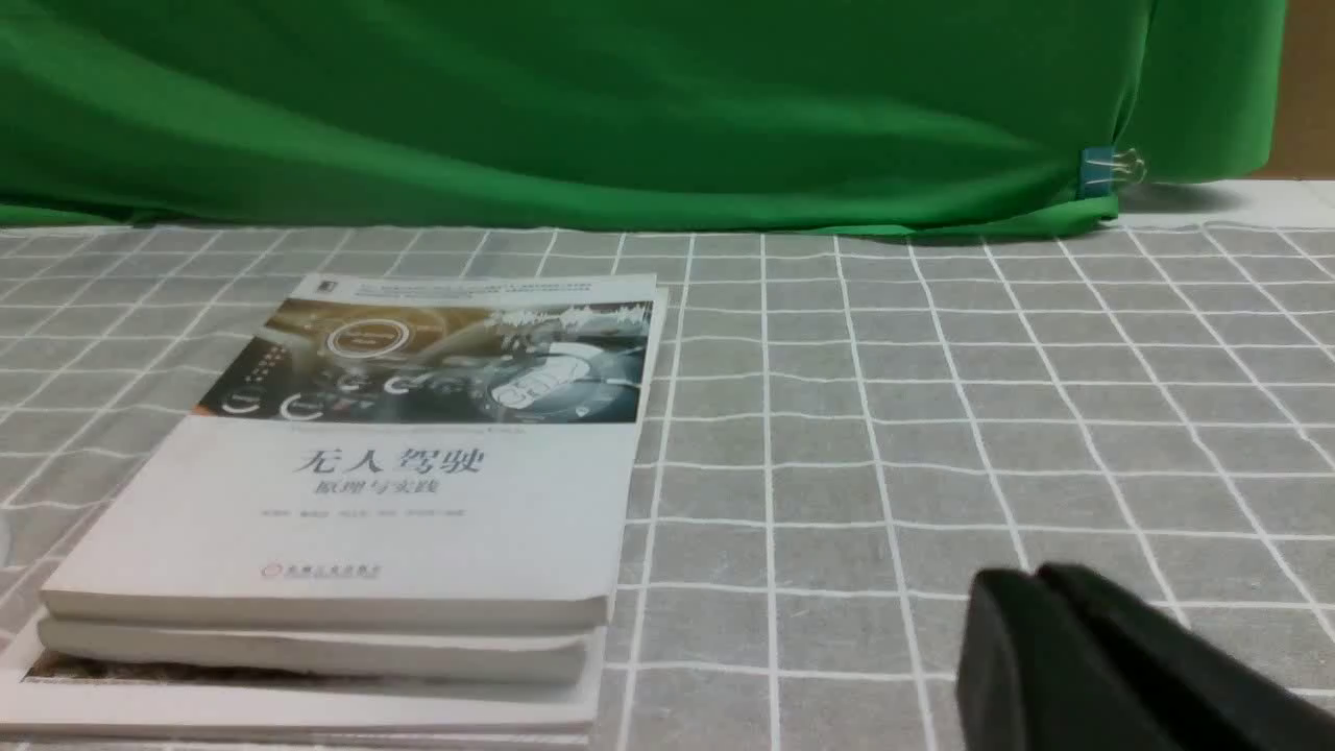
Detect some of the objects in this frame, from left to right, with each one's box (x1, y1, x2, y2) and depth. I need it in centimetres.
- green cloth: [0, 0, 1219, 235], 58.5 cm
- white book: [0, 620, 605, 746], 31.5 cm
- white book: [39, 617, 592, 683], 29.6 cm
- white book: [42, 275, 666, 632], 36.7 cm
- binder clip: [1076, 146, 1147, 199], 57.8 cm
- green cloth: [1120, 0, 1286, 183], 56.0 cm

